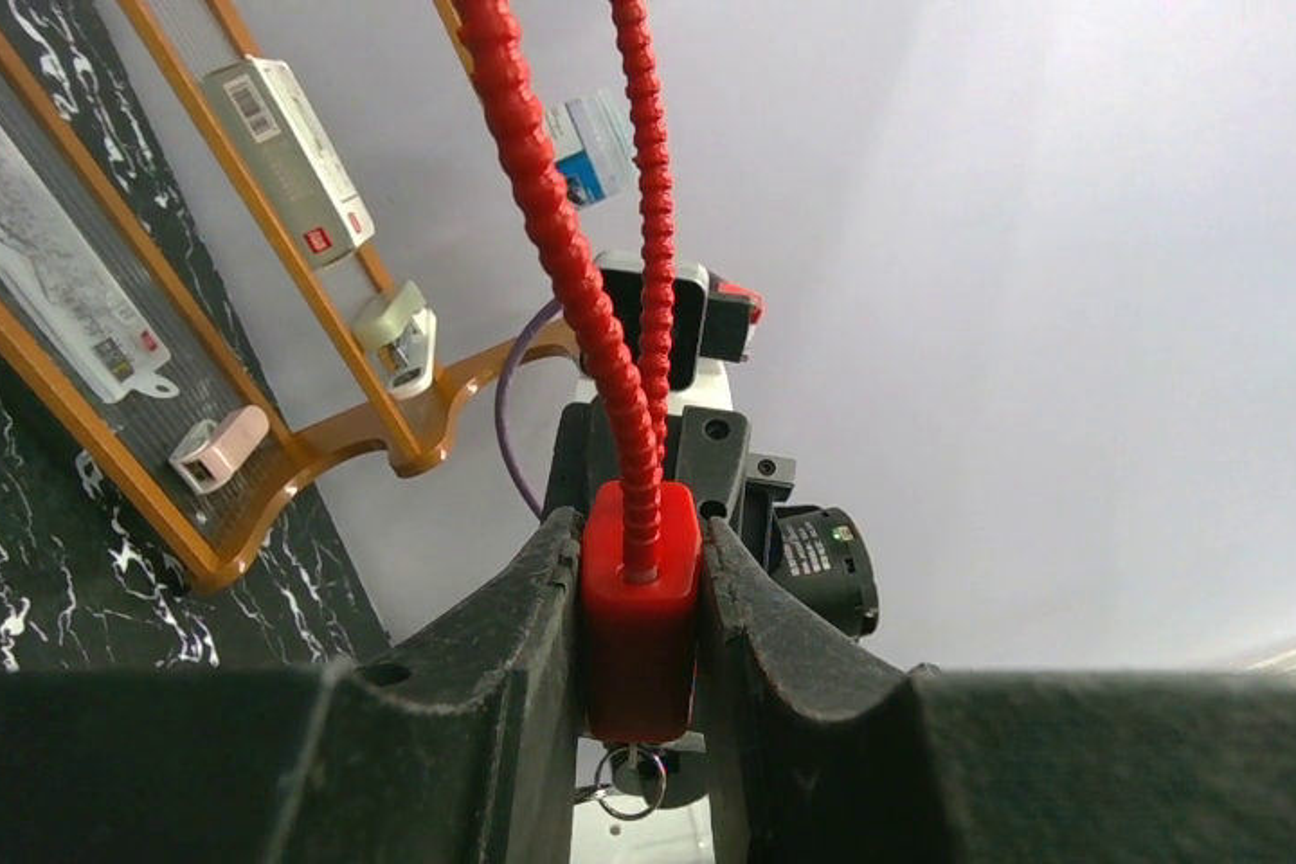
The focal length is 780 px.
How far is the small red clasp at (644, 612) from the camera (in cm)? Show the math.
Physical span ≈ 1.6 cm
Edges: (584, 612), (695, 612)
Span in the image = 695 − 584 = 111 px
Distance from the camera = focal length × physical span ÷ span in the image = 780 × 1.6 ÷ 111 = 11.2 cm
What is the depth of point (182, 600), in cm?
46.9
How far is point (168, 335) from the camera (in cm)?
52.9
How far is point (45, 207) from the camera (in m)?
0.453
